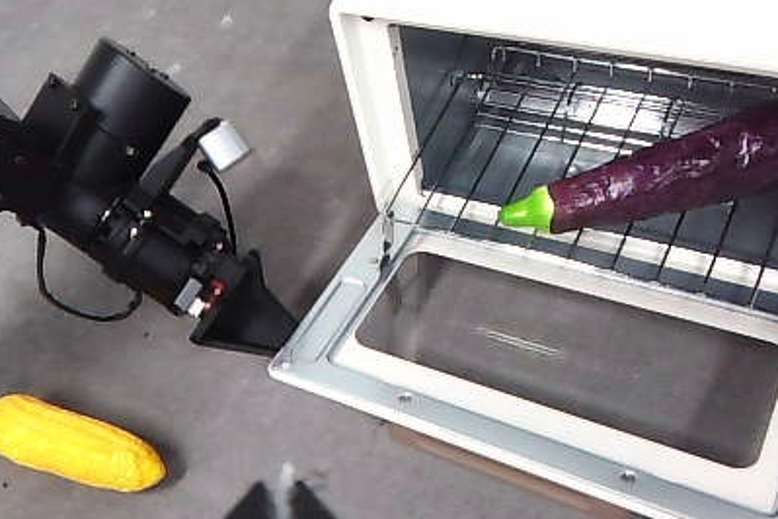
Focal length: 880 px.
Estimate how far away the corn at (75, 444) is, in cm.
54.2
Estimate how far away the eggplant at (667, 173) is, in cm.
46.5
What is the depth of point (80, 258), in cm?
69.1
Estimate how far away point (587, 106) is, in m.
0.606
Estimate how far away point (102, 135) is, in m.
0.479
